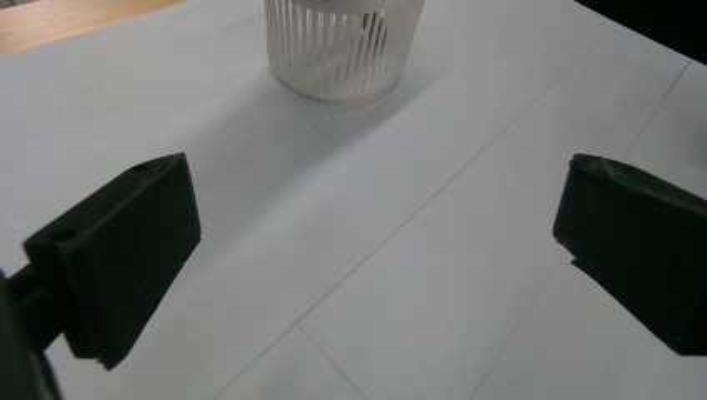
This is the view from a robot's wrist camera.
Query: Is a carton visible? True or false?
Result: False.
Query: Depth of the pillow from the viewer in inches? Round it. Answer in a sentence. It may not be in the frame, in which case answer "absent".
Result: absent
Query: Give a pixel on the basket, and its distance along the optical axis in inches. It may not be in the frame, in which case answer "absent".
Result: column 342, row 50, 10 in
